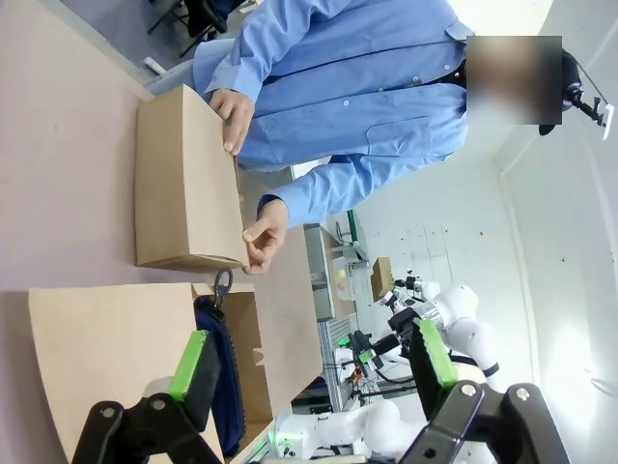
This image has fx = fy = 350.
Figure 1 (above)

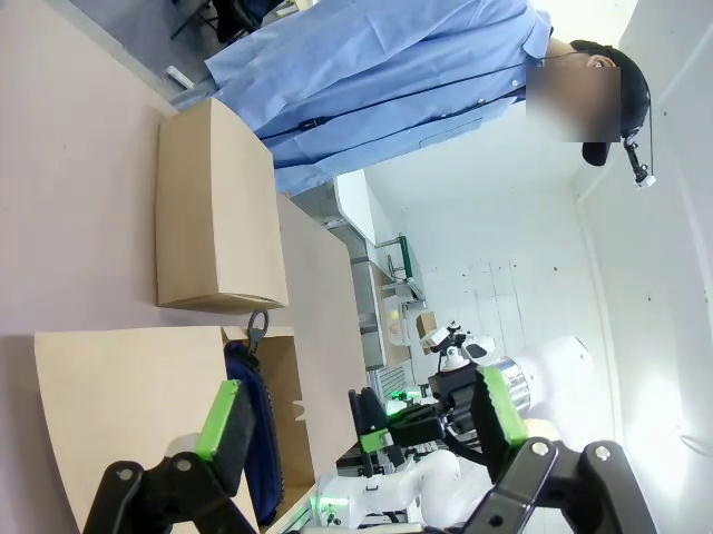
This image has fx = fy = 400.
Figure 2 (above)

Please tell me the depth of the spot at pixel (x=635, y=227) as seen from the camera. about 9.0 feet
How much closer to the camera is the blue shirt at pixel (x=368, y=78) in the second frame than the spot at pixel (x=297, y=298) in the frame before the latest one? 1.2 feet
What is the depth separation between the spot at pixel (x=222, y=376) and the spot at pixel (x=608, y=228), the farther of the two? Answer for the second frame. about 9.2 feet
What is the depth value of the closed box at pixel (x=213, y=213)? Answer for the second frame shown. about 1.3 feet
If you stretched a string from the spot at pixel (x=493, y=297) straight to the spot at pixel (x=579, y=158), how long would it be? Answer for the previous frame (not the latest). about 5.9 feet
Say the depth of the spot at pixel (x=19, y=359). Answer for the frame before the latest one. about 0.7 feet
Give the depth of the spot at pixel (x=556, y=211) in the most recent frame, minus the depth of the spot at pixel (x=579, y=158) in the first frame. 5.0 feet
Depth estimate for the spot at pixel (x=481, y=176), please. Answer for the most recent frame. about 11.7 feet
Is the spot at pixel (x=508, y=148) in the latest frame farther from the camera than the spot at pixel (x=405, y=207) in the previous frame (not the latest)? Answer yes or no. no
